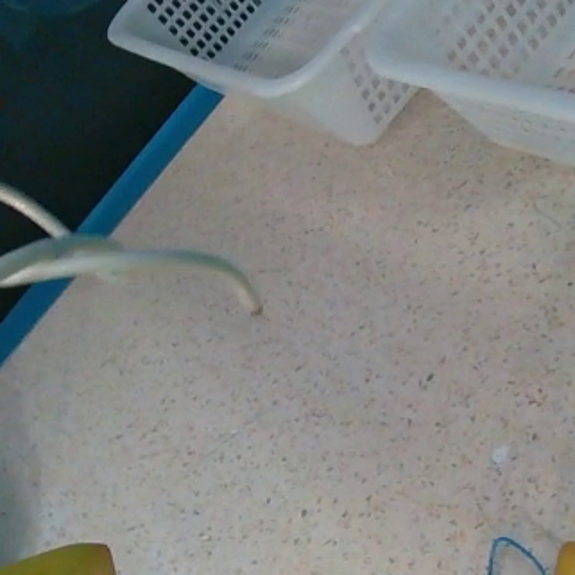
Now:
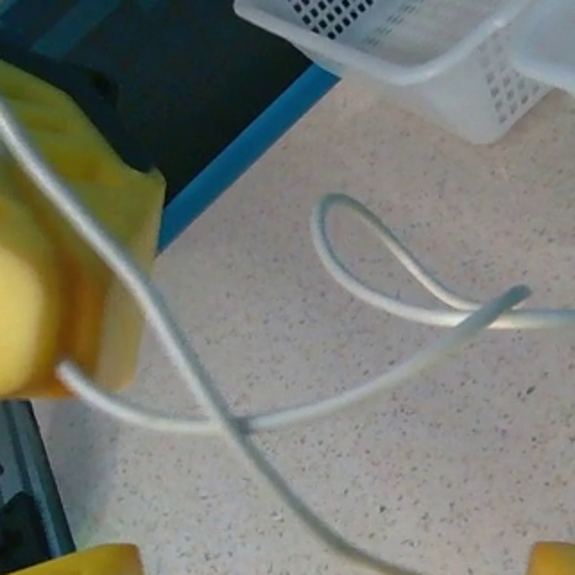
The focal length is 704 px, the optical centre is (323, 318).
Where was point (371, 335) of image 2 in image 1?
[277, 345]
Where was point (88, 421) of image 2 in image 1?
[9, 469]
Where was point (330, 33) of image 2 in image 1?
[209, 51]
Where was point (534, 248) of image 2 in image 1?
[421, 239]
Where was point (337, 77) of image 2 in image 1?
[221, 95]
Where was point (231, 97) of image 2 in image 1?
[119, 125]
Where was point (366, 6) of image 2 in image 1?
[241, 22]
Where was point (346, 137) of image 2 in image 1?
[235, 152]
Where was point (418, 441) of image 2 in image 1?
[331, 442]
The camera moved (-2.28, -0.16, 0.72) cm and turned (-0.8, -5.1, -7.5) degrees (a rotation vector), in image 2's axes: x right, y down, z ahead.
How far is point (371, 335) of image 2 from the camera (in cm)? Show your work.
In image 1: (277, 345)
Lens distortion: small
With the camera's turn undone = (277, 345) rotated by (0.8, 5.1, 7.5) degrees = (337, 333)
Parallax in x = 337 - 371 = -34 px
Pixels from centre = 337 - 323 = 14 px
Depth = (focal length * move right - pixels from centre * move ahead) / parallax = (704 * (-2.28) - 14 * 0.72) / (-34) = (-1605.12 - 10.08) / (-34) = -1615.2 / (-34) = 47.5 cm
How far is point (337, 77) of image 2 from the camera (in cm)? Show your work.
In image 1: (221, 95)
Lens distortion: small
With the camera's turn undone = (221, 95) rotated by (0.8, 5.1, 7.5) degrees = (314, 78)
Parallax in x = 314 - 337 = -23 px
Pixels from centre = 314 - 323 = -9 px
Depth = (focal length * move right - pixels from centre * move ahead) / parallax = (704 * (-2.28) - (-9) * 0.72) / (-23) = (-1605.12 - (-6.48)) / (-23) = -1598.64 / (-23) = 69.5 cm
